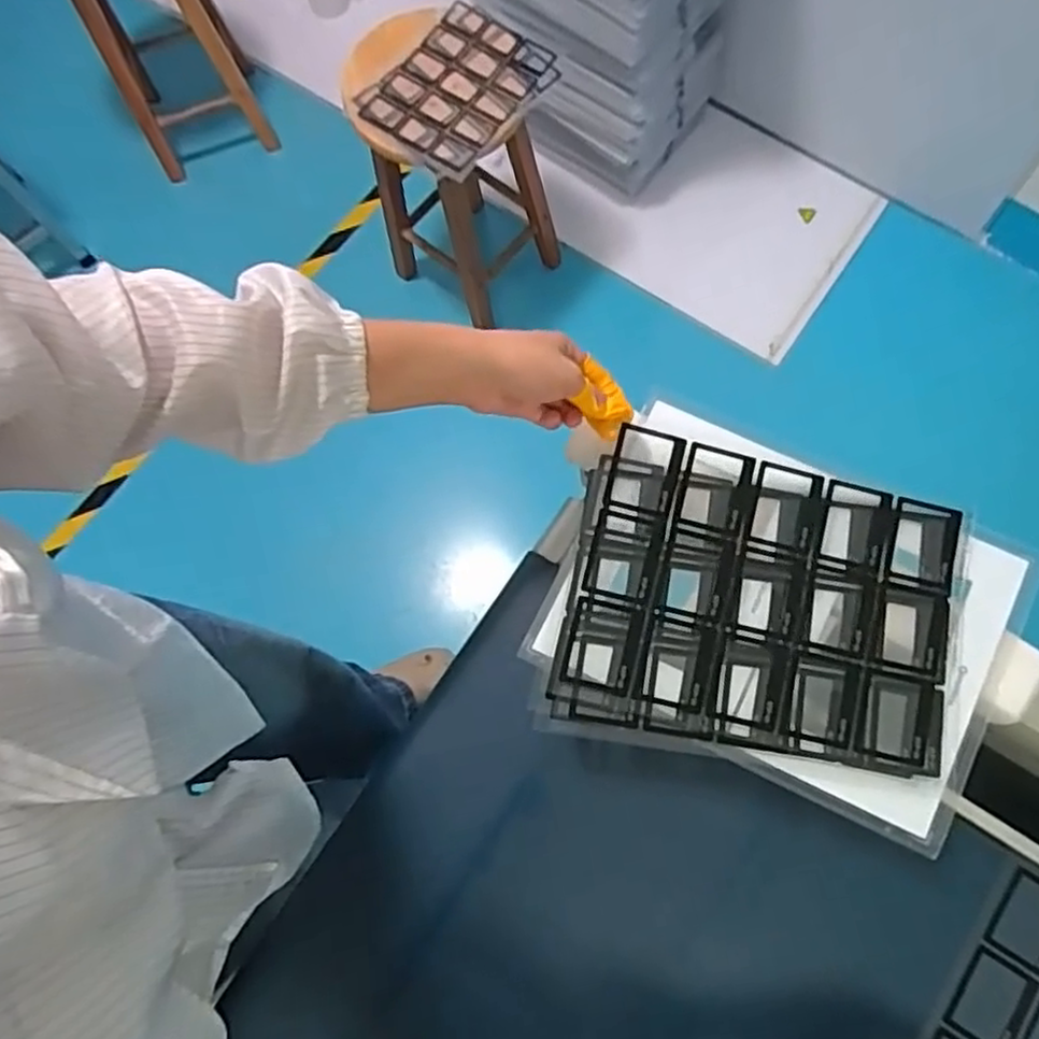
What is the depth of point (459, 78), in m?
1.214
